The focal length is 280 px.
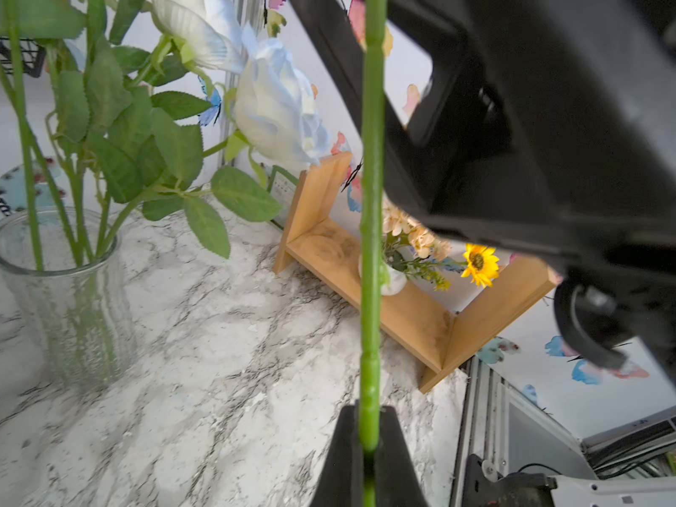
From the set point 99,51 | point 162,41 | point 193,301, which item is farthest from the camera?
point 193,301

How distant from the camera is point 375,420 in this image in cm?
7.1

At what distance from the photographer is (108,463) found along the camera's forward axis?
319 millimetres

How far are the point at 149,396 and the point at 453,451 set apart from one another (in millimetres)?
466

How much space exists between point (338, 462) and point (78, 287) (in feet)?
0.941

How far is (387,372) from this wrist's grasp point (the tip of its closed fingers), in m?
0.463

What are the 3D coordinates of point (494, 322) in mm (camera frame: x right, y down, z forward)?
(236, 97, 405)

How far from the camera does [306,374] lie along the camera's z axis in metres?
0.464

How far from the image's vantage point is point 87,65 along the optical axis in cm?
21.7

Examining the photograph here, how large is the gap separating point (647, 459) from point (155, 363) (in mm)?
879

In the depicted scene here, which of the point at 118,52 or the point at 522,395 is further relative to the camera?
the point at 522,395

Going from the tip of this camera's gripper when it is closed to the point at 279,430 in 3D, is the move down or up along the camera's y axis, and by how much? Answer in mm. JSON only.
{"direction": "down", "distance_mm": 175}

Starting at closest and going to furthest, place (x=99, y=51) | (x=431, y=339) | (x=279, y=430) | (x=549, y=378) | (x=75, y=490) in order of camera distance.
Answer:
(x=99, y=51)
(x=75, y=490)
(x=279, y=430)
(x=431, y=339)
(x=549, y=378)

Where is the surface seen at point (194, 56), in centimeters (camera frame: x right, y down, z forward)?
(-11.1, -14.5, 23.8)

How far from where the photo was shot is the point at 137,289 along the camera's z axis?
459mm

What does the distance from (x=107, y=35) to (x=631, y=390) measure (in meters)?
0.890

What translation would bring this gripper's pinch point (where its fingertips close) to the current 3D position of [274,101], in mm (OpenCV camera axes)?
(-44, -133, 74)

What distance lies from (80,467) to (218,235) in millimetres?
283

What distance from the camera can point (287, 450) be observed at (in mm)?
382

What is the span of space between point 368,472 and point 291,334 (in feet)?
1.483

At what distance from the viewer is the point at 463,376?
58.9 centimetres

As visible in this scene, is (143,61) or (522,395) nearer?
(143,61)

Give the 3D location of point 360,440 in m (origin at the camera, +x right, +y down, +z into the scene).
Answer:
(0.006, 0.046, 0.073)

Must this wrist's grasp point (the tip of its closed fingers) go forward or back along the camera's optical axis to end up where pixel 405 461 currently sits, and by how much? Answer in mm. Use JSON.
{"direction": "back", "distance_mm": 27}

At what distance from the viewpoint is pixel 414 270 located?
1.653 feet

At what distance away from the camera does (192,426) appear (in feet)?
1.201

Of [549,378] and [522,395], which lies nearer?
[549,378]
